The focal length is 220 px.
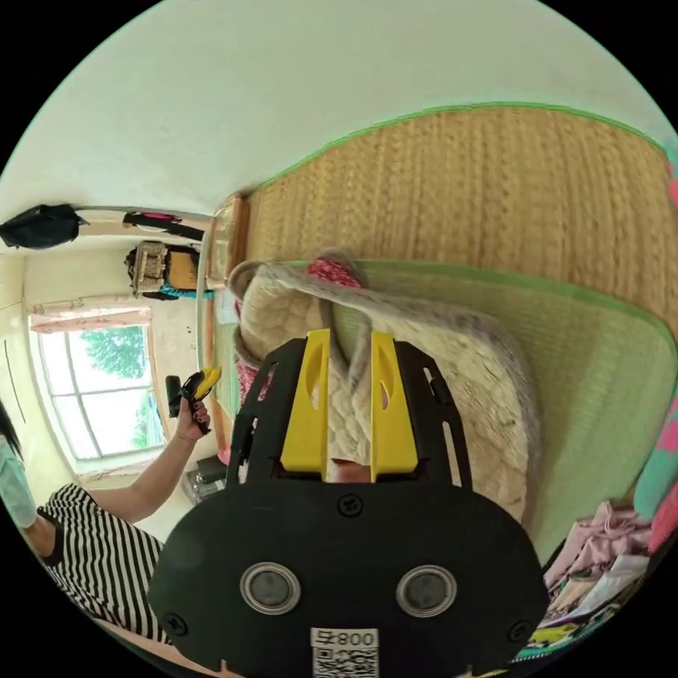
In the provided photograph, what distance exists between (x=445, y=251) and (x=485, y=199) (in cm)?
9.6

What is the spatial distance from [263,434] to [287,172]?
704 mm

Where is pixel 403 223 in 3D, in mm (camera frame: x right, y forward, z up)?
(100, 306, 183)

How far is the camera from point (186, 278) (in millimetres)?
1933

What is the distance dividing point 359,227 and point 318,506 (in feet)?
1.340

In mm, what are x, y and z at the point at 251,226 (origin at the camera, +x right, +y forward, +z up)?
(-319, 688, 401)

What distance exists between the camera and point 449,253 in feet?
0.865

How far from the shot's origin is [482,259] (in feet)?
0.768

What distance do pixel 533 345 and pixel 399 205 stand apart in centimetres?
28.6

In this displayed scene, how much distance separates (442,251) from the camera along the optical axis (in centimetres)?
27.0

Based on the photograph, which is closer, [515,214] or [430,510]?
[430,510]

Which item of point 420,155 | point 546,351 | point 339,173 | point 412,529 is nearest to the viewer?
point 412,529

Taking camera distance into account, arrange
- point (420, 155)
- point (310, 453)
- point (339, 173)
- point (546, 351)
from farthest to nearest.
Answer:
1. point (339, 173)
2. point (420, 155)
3. point (546, 351)
4. point (310, 453)

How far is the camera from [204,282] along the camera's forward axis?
964mm

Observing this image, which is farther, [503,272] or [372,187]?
[372,187]

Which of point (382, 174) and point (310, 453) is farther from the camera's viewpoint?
point (382, 174)

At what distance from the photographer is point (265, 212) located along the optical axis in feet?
2.023

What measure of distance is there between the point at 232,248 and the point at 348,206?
0.515m

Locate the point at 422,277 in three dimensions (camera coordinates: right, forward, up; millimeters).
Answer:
(122, 298, 91)

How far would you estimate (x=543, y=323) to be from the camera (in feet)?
0.614

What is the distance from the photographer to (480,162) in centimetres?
20.3

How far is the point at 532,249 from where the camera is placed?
186 mm

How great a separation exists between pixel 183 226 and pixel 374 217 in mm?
1190
